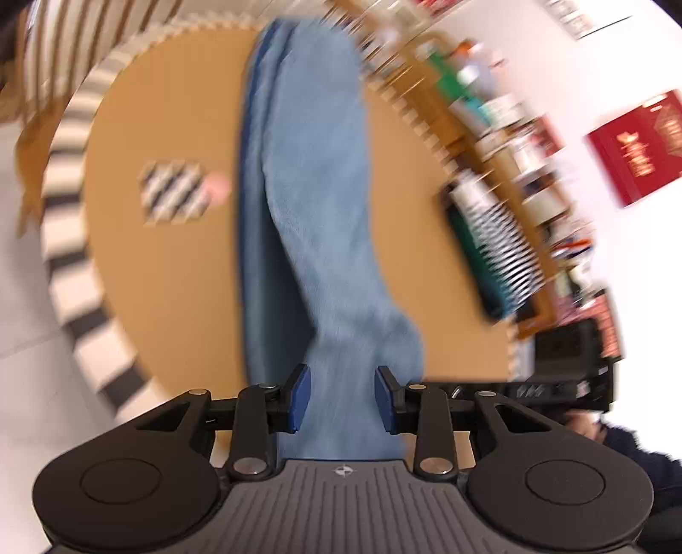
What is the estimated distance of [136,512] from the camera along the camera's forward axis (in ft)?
0.127

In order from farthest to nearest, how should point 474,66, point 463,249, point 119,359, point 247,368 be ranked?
point 474,66, point 463,249, point 247,368, point 119,359

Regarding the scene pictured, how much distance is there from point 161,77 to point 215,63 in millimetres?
89

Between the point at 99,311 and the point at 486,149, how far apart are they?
1275mm

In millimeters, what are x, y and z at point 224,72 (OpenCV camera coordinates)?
(-135, -254, 280)

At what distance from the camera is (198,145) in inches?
8.88

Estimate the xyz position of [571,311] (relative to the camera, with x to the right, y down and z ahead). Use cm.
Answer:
(91.2, 6.7, 102.7)

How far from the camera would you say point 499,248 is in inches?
22.66

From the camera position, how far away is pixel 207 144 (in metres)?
0.233

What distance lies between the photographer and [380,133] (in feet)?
1.741

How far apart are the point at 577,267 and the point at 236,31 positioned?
134.2 centimetres

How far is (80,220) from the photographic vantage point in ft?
0.461

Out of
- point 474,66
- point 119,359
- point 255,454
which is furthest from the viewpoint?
point 474,66

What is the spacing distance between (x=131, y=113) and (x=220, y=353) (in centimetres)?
20.7

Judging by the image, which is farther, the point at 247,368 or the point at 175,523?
the point at 247,368

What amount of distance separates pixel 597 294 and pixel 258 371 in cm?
165.3

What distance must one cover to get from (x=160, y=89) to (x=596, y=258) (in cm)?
171.8

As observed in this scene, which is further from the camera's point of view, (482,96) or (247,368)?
(482,96)

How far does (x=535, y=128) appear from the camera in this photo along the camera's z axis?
1.017 metres

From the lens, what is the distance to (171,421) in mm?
78

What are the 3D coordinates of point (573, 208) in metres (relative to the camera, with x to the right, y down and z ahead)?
(0.928, -0.347, 0.994)

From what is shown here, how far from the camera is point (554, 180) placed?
971 millimetres

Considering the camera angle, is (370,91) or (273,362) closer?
(273,362)
